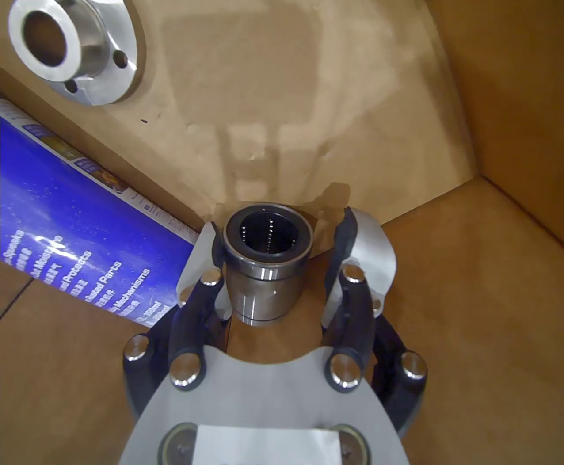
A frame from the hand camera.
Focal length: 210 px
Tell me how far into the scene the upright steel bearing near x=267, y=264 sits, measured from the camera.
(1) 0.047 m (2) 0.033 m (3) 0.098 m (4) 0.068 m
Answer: 3
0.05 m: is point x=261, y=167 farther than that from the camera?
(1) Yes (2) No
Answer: 1
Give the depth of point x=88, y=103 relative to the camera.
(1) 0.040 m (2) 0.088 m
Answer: 2
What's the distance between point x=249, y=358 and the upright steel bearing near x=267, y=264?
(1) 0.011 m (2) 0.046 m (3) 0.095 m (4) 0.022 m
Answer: 3
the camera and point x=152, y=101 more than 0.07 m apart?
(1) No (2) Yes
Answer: 2
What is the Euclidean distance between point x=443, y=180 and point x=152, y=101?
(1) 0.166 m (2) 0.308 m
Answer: 1
